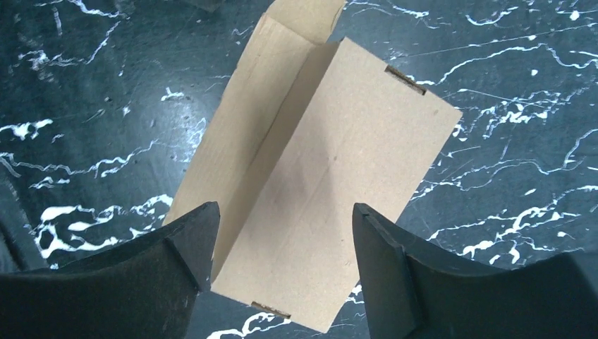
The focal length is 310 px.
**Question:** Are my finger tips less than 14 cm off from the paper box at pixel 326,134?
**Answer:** Yes.

